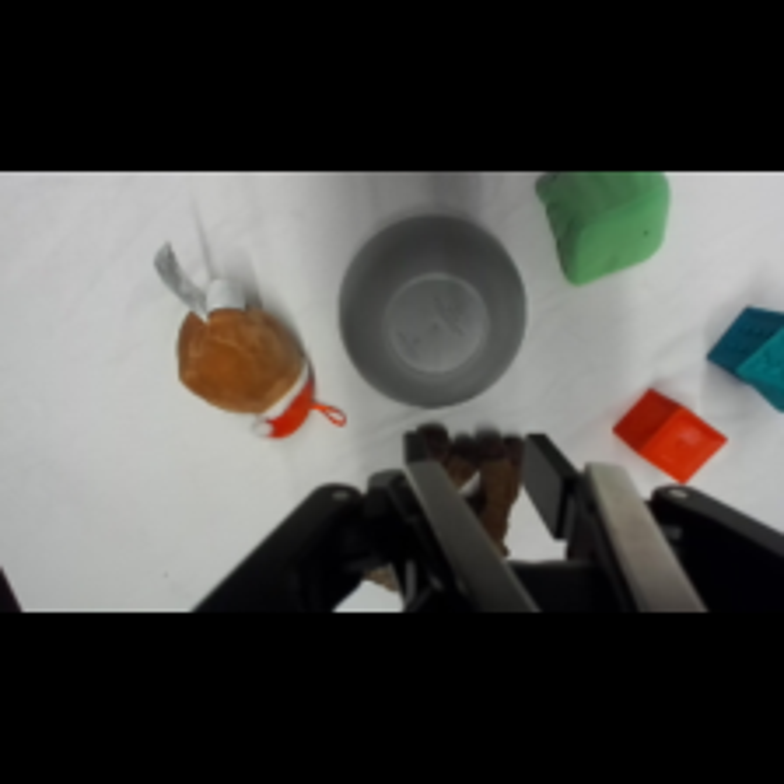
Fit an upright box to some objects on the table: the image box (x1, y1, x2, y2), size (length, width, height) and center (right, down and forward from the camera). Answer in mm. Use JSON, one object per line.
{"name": "gray bowl", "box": [340, 217, 525, 410], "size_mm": [158, 153, 70], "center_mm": [34, -67, 370]}
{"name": "red block", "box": [616, 392, 728, 483], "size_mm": [65, 57, 54], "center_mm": [260, 40, 406]}

